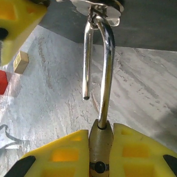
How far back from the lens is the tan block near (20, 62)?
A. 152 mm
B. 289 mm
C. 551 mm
B. 289 mm
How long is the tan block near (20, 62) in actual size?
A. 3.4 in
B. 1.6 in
B. 1.6 in
